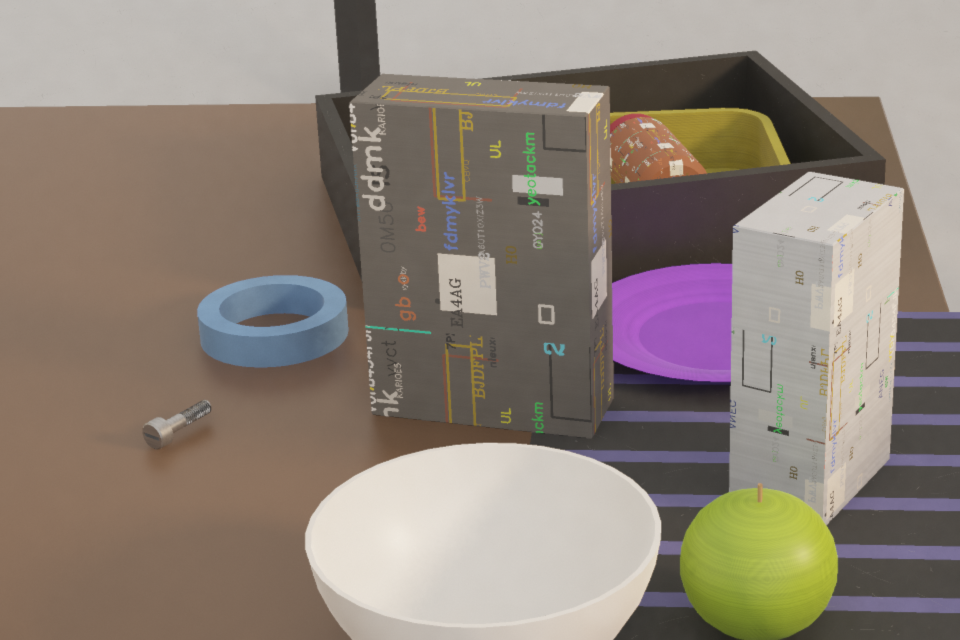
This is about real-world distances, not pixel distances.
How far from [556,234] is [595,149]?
57mm

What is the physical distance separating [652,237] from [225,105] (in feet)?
1.970

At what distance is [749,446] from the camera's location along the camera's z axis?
1136 millimetres

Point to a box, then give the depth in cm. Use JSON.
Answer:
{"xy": [486, 251], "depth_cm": 120.9}

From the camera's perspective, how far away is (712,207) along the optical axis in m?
1.461

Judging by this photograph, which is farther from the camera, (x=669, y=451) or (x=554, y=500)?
(x=669, y=451)

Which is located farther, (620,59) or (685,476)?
(620,59)

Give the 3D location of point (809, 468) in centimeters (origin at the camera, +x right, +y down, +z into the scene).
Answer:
(19.0, 8.6, 111.8)

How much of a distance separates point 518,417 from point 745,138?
495mm

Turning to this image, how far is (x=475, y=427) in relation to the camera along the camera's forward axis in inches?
49.80

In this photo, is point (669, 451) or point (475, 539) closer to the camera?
point (475, 539)

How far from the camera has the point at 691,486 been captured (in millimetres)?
1183

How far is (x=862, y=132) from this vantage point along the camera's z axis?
1754mm

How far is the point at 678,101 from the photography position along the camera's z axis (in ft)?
5.685

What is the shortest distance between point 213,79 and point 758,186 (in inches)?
117.21

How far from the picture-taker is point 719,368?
131.9 centimetres

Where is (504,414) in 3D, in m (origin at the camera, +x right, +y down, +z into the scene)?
(0.016, 0.061, 1.255)

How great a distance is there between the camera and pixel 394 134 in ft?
3.920
